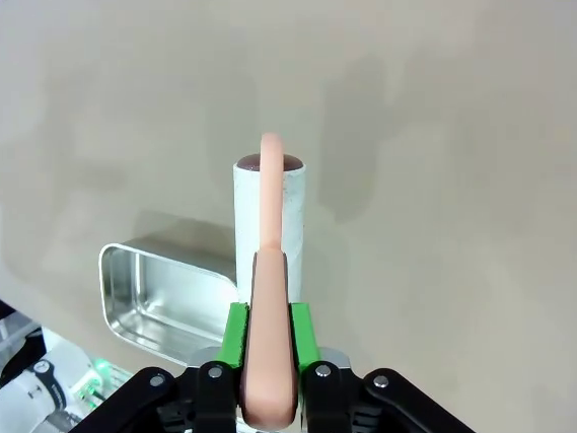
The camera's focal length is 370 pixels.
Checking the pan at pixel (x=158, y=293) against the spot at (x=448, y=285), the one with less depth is the spot at (x=448, y=285).
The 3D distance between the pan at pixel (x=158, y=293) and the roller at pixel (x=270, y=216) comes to 32.6 centimeters.
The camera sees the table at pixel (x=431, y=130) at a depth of 31.7 centimeters.
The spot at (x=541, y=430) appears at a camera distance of 34.3 centimeters.
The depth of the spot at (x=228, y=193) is 38.5 centimeters.
